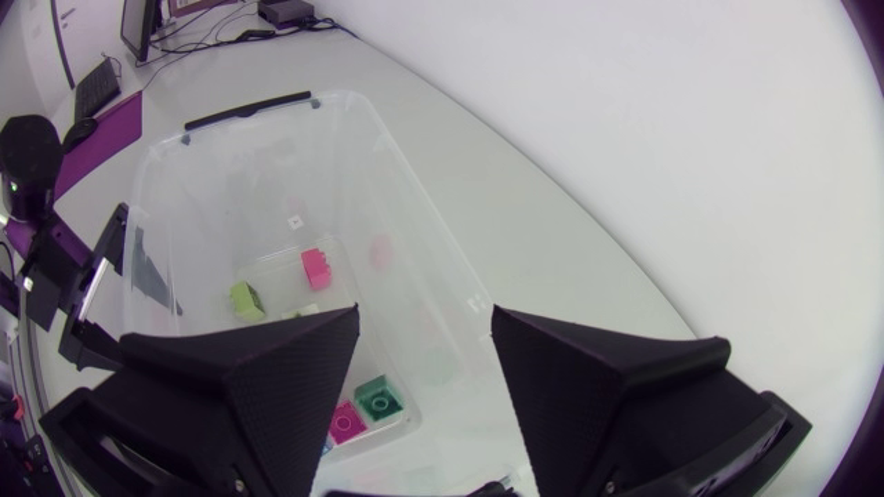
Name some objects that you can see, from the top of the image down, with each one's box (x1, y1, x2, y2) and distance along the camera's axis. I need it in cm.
clear plastic bin: [123, 92, 501, 474]; 29.8 cm
pink toy block: [301, 248, 332, 290]; 29.5 cm
lime green toy block: [229, 282, 265, 322]; 25.6 cm
lime green toy block: [355, 376, 403, 421]; 24.3 cm
pink toy block: [329, 400, 367, 445]; 22.7 cm

